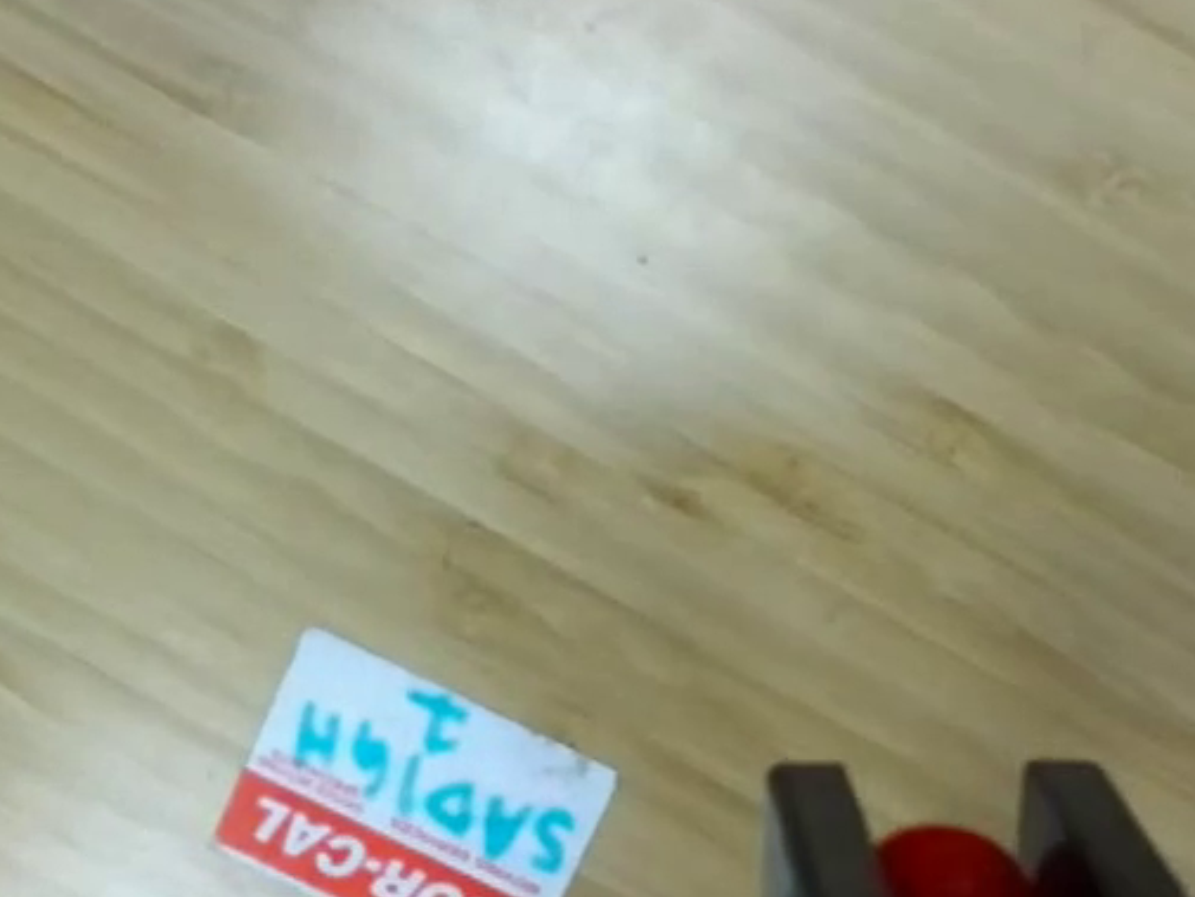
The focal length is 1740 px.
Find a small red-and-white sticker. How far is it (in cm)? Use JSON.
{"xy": [420, 810], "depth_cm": 25.6}
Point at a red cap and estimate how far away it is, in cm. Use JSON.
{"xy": [957, 881], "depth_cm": 16.4}
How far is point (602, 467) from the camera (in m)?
0.245
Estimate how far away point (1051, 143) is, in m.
0.231
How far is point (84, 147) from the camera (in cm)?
24.4
